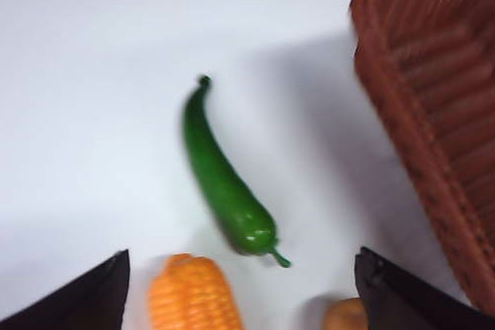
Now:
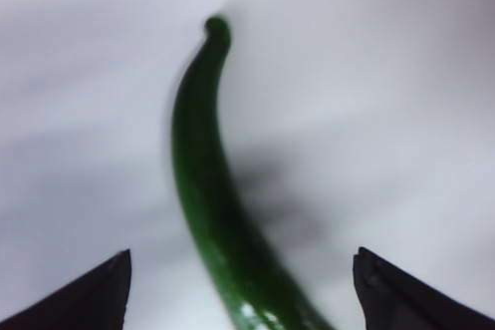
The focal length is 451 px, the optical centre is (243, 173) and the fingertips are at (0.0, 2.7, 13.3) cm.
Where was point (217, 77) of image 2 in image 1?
[204, 100]
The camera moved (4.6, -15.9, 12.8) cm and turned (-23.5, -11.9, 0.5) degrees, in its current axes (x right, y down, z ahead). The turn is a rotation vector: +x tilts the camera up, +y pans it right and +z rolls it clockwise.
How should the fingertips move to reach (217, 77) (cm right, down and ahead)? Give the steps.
Same point in image 1: (204, 100)
Lens distortion: small
Without the rotation = (204, 100) rotated by (23.5, 11.9, -0.5) degrees = (299, -118)
Disparity in y = -118 − 77 = -195 px
Pixels from centre = -118 − 173 = -291 px
Depth = (focal length × move down − pixels from centre × move ahead) ÷ disparity = (451 × (-15.9) − (-291) × 12.8) ÷ (-195) = (-7170.9 − (-3724.8)) ÷ (-195) = -3446.1 ÷ (-195) = 17.7 cm
Right of the camera = (x − centre x) × depth ÷ focal length = (217 − 243) × 17.7 ÷ 451 = -1.0 cm
Down from the camera = (y − centre y) × depth ÷ focal length = (77 − 173) × 17.7 ÷ 451 = -3.8 cm
Offset = (right, down, depth) − fingertips = (-1.0, -3.8, 17.7) − (0.0, 2.7, 13.3) = (-1.0, -6.5, 4.4) cm
Between the fingers? no
